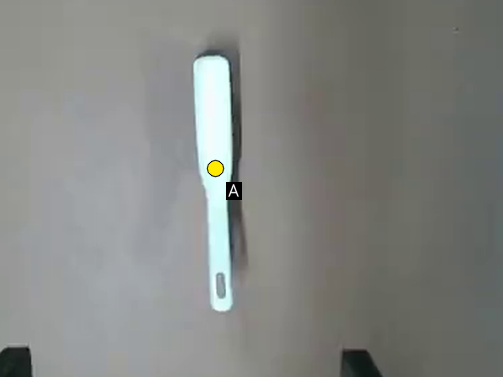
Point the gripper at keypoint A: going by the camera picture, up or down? up
